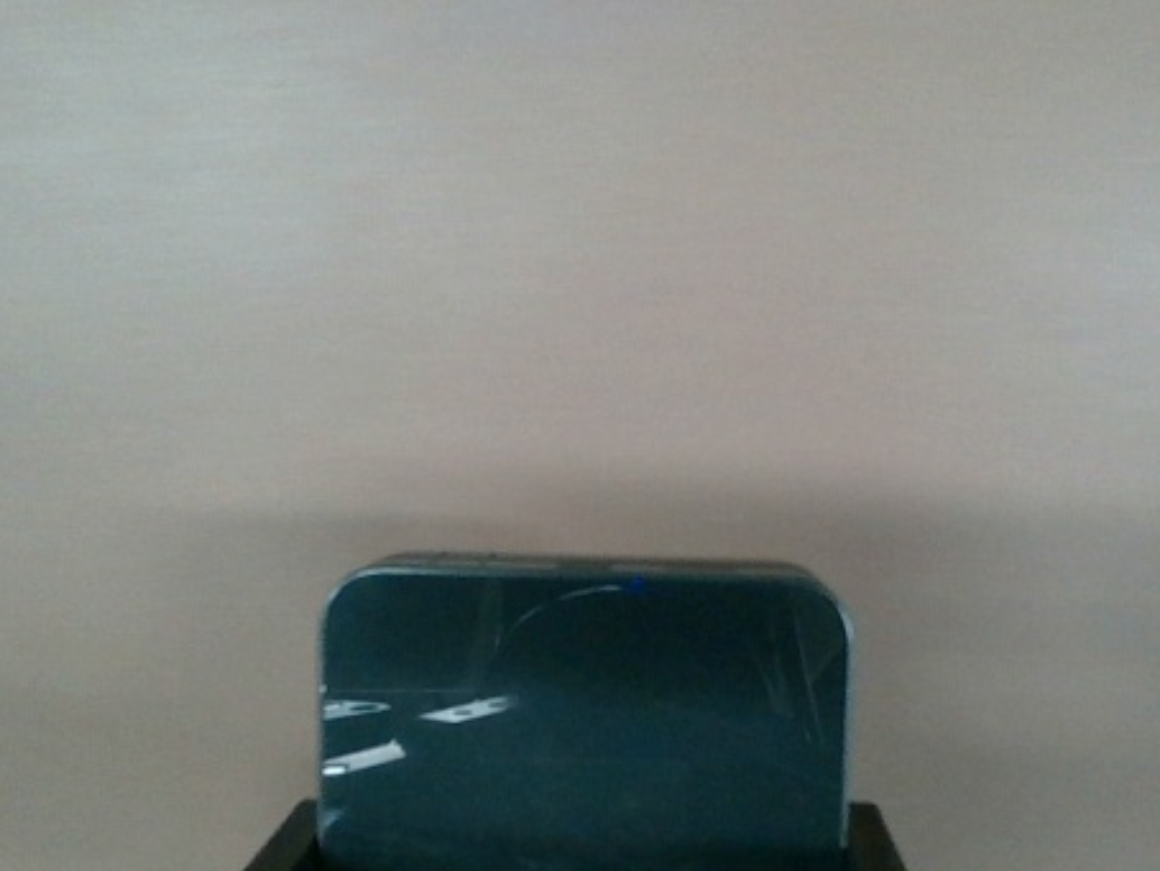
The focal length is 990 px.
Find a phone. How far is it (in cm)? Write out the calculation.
Location: (583, 757)
Opposite edges: (320, 822), (844, 822)
Apparent size = 844 - 320 = 524 px
Actual size: about 7.3 cm
Distance = focal length * actual size / apparent size = 990 * 7.3 / 524 = 13.8 cm
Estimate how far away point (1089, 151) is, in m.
0.21
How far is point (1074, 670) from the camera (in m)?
0.23
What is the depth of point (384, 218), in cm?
20.1
